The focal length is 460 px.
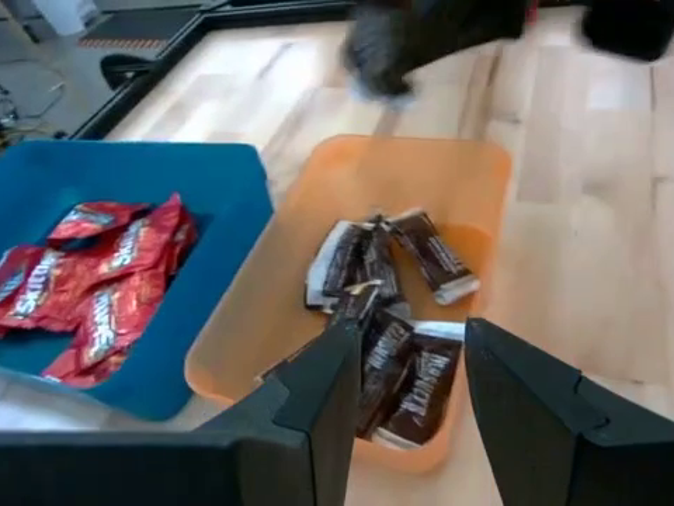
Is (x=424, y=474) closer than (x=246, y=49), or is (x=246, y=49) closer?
(x=424, y=474)

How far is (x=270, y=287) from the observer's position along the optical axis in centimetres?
27.1

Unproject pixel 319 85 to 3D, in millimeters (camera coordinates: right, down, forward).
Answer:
(-18, -179, 489)

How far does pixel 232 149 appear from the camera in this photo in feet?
1.077

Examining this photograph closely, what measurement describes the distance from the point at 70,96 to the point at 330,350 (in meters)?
3.428

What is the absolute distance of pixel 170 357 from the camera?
0.850ft

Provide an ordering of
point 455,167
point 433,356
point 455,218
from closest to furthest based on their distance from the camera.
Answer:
1. point 433,356
2. point 455,167
3. point 455,218

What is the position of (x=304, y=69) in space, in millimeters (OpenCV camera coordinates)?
(-36, -207, 520)

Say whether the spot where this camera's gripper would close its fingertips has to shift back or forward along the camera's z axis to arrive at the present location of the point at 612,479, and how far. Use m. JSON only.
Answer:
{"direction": "back", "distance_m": 0.060}

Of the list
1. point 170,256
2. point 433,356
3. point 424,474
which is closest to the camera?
point 424,474

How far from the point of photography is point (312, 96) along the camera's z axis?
477 millimetres

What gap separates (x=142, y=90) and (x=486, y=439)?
1.956 feet

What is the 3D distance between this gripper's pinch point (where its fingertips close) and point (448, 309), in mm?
171

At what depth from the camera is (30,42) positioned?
3.730 meters

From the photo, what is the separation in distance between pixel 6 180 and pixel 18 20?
14.603 feet

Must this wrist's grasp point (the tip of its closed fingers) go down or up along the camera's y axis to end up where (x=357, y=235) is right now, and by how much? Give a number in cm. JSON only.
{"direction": "up", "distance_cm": 3.2}

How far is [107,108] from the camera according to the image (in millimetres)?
534

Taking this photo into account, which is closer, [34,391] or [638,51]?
[638,51]

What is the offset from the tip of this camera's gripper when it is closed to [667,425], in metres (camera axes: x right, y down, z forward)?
(0.025, 0.003, -0.052)

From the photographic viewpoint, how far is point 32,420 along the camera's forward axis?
304 millimetres

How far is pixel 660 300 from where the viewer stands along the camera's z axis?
0.794 feet

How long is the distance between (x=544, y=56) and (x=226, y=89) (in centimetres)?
34.3

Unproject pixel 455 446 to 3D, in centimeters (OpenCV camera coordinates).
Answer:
(6.0, 9.8, 22.5)

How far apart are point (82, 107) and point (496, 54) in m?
2.942

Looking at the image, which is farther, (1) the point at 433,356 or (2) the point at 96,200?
(2) the point at 96,200

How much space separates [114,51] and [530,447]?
381.4cm

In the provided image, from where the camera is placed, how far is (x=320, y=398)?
0.219ft
